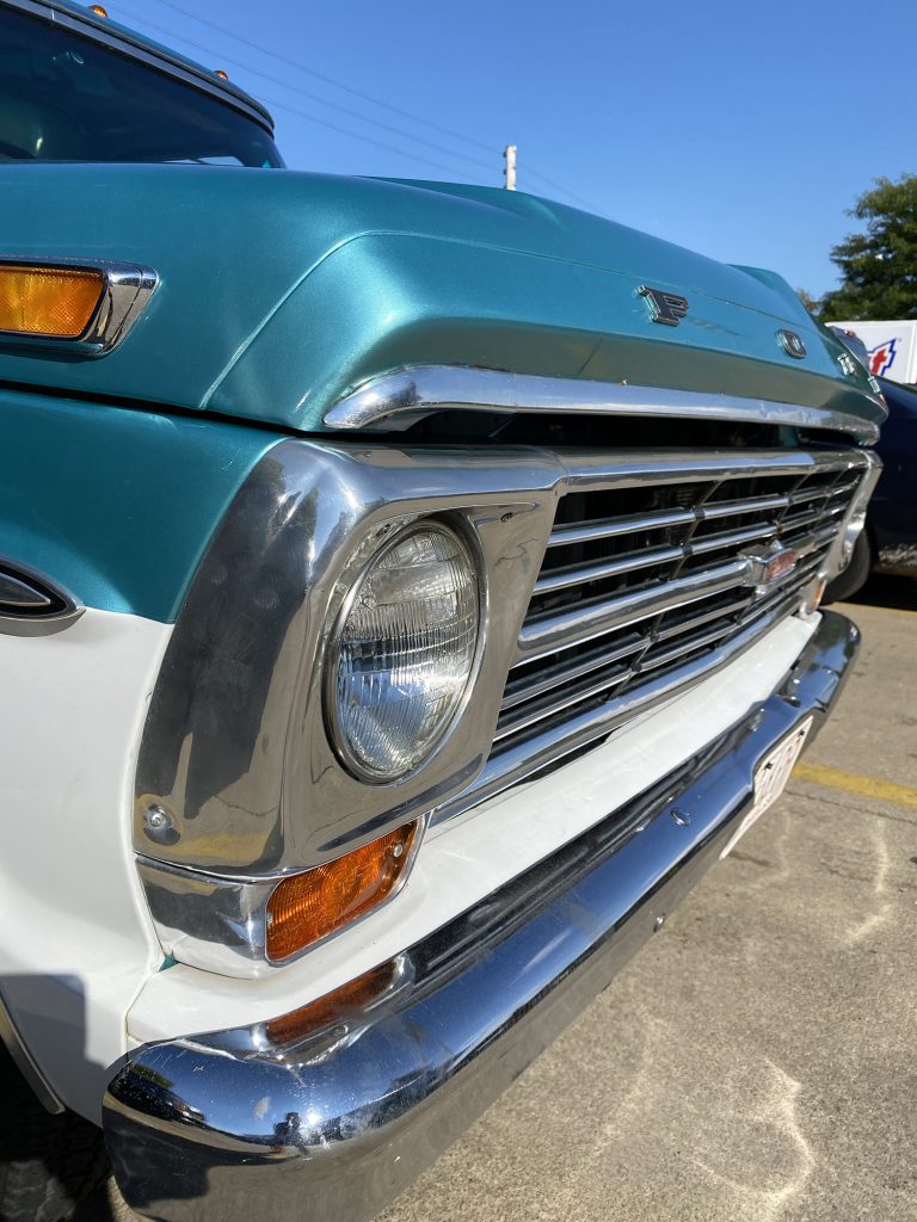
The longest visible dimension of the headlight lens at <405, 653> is 194 mm.
